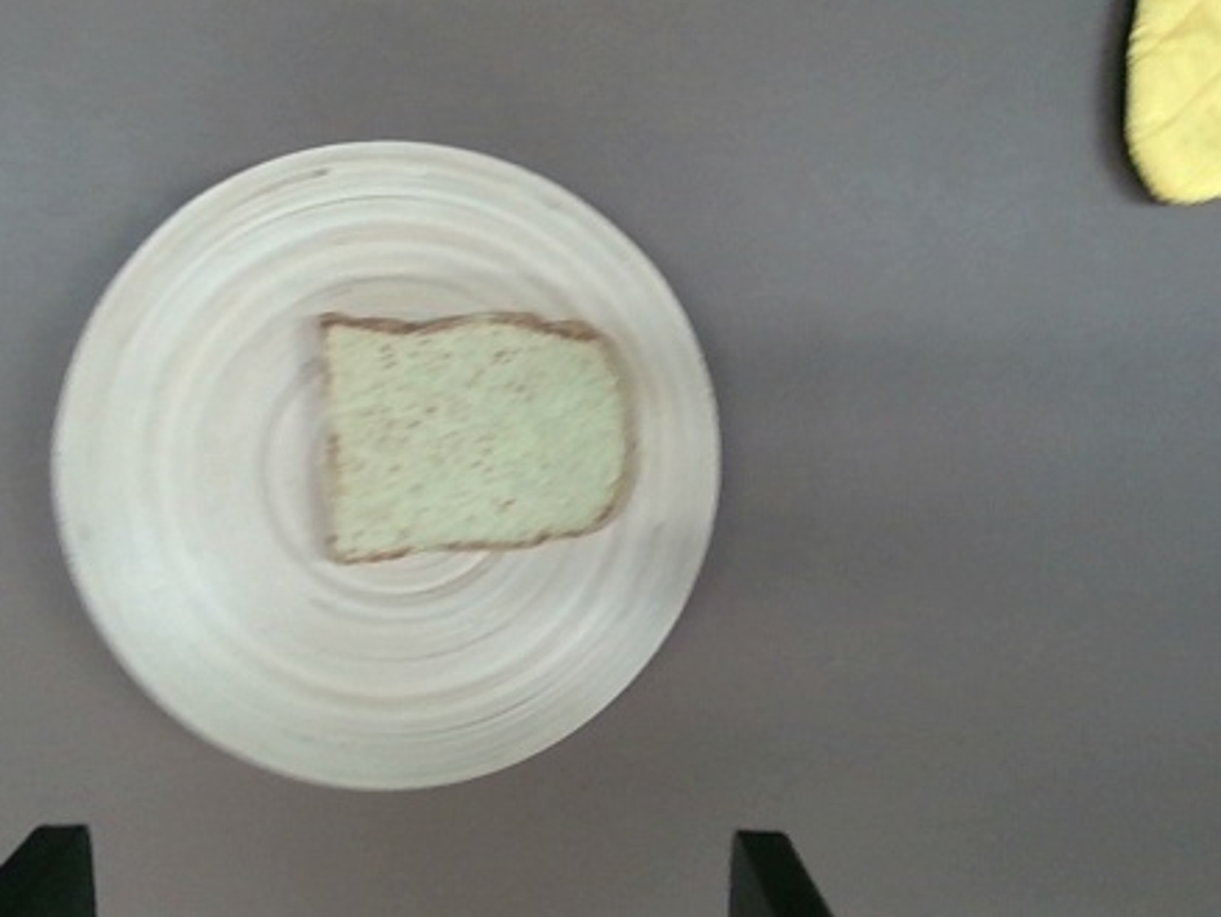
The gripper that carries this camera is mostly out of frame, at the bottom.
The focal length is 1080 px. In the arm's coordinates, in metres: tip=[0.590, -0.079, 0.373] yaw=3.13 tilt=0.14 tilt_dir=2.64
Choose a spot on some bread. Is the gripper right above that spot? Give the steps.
Bread: pixel (480, 430)
Spot straight below the gripper: (366, 507)
Error right in the image ≈ 0.054 m
Error up in the image ≈ 0.035 m
Image right, in the arm's axes = (cos(yaw), sin(yaw)) = (cos(3.13), sin(3.13)) = (-1.000, 0.012)
Image up, in the arm's axes = (-sin(yaw), cos(yaw)) = (-0.012, -1.000)
Move = error right × image right + error up × image up = 0.054 × (-1.000, 0.012) + 0.035 × (-0.012, -1.000) = (-0.054, -0.034) m
New position = tip + move = (0.590, -0.079) + (-0.054, -0.034) = (0.536, -0.113) m
Distance to move = √((-0.054)² + (-0.034)²) = 0.064 m
Lined up (within 0.02 m)? 0.064 ≥ 0.02, so no
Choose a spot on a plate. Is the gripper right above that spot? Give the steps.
Plate: pixel (436, 667)
Spot straight below the gripper: (366, 507)
Error right in the image ≈ 0.031 m
Error up in the image ≈ -0.085 m
Image right, in the arm's axes = (cos(yaw), sin(yaw)) = (cos(3.13), sin(3.13)) = (-1.000, 0.012)
Image up, in the arm's axes = (-sin(yaw), cos(yaw)) = (-0.012, -1.000)
Move = error right × image right + error up × image up = 0.031 × (-1.000, 0.012) + (-0.085) × (-0.012, -1.000) = (-0.030, 0.085) m
New position = tip + move = (0.590, -0.079) + (-0.030, 0.085) = (0.560, 0.006) m
Distance to move = √((-0.030)² + 0.085²) = 0.090 m
Lined up (within 0.02 m)? 0.090 ≥ 0.02, so no
